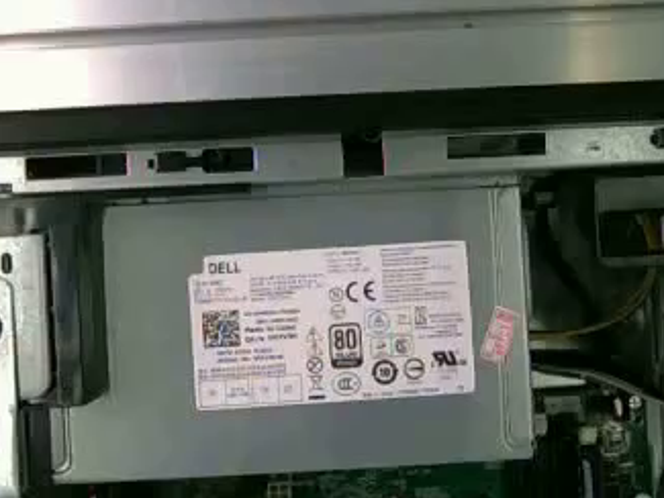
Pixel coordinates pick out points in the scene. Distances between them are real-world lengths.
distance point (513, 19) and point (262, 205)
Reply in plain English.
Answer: The direct distance between point (513, 19) and point (262, 205) works out to 21.9 centimetres.
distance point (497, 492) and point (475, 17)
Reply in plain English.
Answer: The direct distance between point (497, 492) and point (475, 17) works out to 22.2 centimetres.
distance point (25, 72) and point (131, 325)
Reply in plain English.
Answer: The direct distance between point (25, 72) and point (131, 325) works out to 20.6 centimetres.
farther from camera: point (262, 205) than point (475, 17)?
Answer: no
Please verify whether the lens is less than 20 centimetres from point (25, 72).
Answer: no
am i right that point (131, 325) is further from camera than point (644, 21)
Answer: no
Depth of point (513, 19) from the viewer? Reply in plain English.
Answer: The camera sees point (513, 19) at a depth of 38.8 centimetres.
